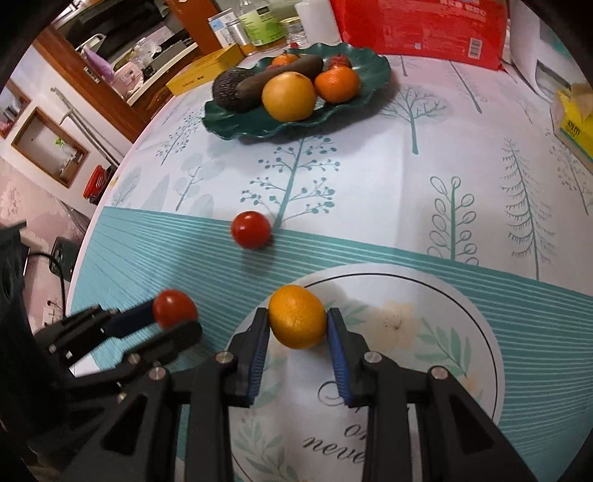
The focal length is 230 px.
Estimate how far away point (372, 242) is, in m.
0.140
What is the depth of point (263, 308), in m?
0.114
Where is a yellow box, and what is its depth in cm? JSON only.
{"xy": [202, 71], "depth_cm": 33.0}
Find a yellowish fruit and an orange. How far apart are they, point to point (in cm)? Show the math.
Yellowish fruit: pixel (289, 96), depth: about 16.2 cm
Orange: pixel (295, 312), depth: about 10.5 cm
Offset in the image plane: about 16.5 cm
Depth offset = 16.2 - 10.5 = 5.7 cm
Straight-line distance = sqrt(offset in the image plane^2 + depth offset^2) = sqrt(16.5^2 + 5.7^2) = 17.5 cm
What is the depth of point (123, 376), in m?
0.071
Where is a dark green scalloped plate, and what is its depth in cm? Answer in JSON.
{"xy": [373, 69], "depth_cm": 18.4}
